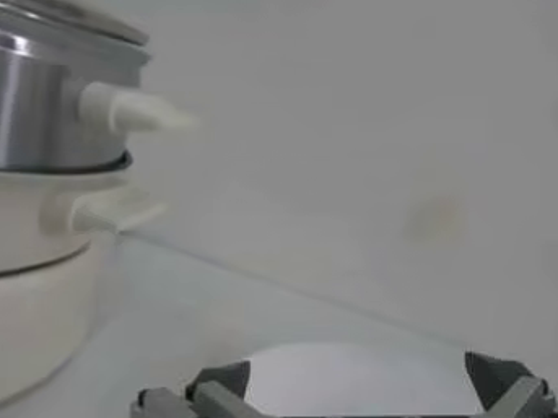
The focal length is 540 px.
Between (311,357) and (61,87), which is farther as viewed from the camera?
(311,357)

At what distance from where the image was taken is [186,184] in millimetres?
688

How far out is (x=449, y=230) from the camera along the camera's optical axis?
643mm

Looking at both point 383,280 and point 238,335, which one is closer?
point 238,335

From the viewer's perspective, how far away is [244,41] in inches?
26.06

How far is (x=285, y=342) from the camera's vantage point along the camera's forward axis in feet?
1.71

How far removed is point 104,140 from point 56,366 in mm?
155

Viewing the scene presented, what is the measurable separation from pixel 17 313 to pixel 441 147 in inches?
19.23

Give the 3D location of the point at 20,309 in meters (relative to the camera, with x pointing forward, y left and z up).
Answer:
(0.305, 0.140, -0.056)

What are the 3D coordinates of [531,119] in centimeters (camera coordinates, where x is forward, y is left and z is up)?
(61.1, -29.8, 10.6)

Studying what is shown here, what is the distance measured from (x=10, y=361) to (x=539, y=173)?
569 millimetres

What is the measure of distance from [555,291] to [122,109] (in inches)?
22.30

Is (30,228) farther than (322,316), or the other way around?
(322,316)

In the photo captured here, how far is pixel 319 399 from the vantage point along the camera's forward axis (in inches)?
16.37

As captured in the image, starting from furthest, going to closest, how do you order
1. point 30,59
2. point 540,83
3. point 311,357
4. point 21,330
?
point 540,83 > point 311,357 > point 21,330 > point 30,59

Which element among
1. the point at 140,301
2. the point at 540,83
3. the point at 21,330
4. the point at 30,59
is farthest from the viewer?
the point at 540,83

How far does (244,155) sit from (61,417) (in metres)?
0.40

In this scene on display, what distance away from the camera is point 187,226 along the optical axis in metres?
0.69

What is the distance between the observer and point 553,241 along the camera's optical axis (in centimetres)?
62.5

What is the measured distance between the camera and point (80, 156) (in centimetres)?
31.5

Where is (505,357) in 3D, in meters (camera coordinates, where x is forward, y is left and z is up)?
(0.655, -0.293, -0.191)

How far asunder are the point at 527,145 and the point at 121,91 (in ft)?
1.62

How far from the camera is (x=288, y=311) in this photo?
59.9 cm
